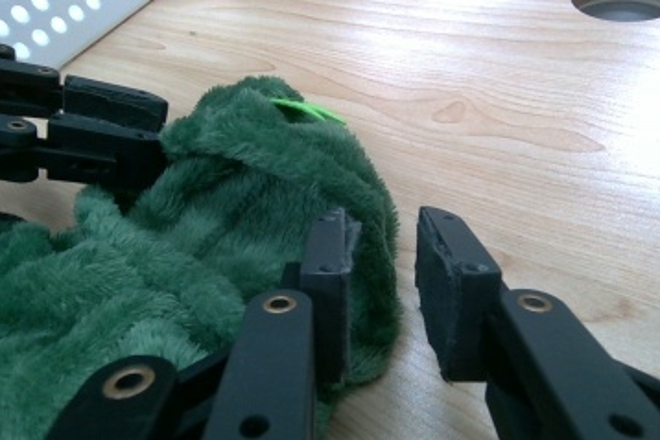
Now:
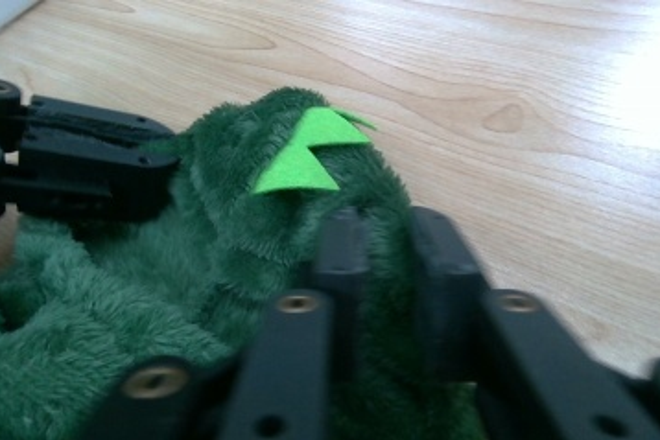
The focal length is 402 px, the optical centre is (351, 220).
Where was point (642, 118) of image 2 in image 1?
[558, 107]
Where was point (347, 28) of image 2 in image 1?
[332, 51]
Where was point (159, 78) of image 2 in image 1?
[183, 97]
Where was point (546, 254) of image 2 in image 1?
[471, 209]
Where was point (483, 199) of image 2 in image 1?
[427, 172]
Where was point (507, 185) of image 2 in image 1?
[447, 161]
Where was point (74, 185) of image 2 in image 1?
moved
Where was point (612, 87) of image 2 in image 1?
[538, 85]
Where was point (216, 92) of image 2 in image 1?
hidden
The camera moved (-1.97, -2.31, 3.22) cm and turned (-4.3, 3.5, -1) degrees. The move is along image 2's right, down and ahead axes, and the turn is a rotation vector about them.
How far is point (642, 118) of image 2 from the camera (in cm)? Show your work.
In image 1: (558, 107)
Lens distortion: small
With the camera's turn undone = (558, 107) rotated by (4.3, -3.5, 1) degrees = (534, 81)
Disparity in x = 534 − 642 = -108 px
Pixels from centre = 534 − 351 = 183 px
Depth = (focal length × move right − pixels from centre × move ahead) / disparity = (402 × (-1.97) − 183 × 3.22) / (-108) = (-791.94 − 589.26) / (-108) = -1381.2 / (-108) = 12.8 cm
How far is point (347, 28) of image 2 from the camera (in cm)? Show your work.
In image 1: (332, 51)
Lens distortion: small
With the camera's turn undone = (332, 51) rotated by (4.3, -3.5, 1) degrees = (310, 13)
Disparity in x = 310 − 347 = -37 px
Pixels from centre = 310 − 351 = -41 px
Depth = (focal length × move right − pixels from centre × move ahead) / disparity = (402 × (-1.97) − (-41) × 3.22) / (-37) = (-791.94 − (-132.02)) / (-37) = -659.92 / (-37) = 17.8 cm
